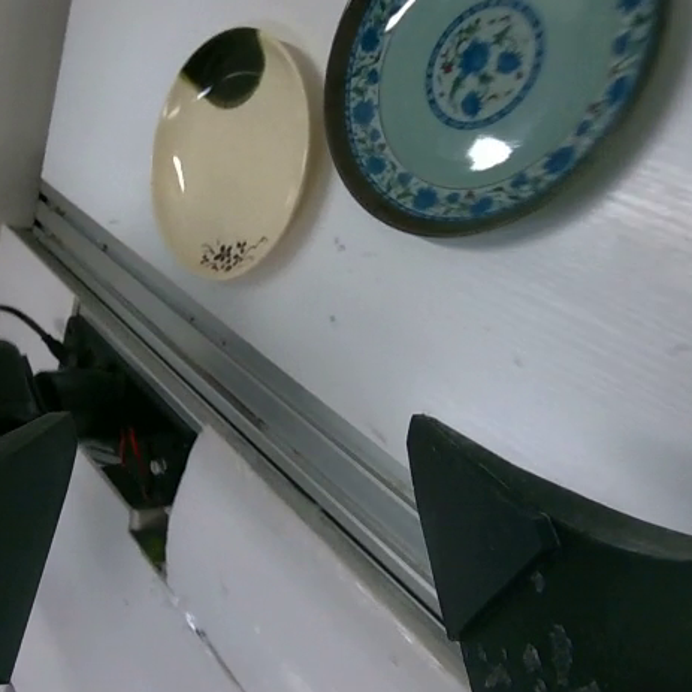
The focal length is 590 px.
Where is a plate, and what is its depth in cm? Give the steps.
Position in the image: (465, 105)
Endpoints: (326, 118), (621, 118)
Apparent size = 621 − 326 = 295 px
Real size ≈ 13.6 cm
Distance from the camera = focal length × real size ÷ apparent size = 590 × 13.6 ÷ 295 = 27.2 cm
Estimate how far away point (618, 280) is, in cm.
22.1
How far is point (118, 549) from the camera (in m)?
0.50
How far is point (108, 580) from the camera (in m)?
0.52
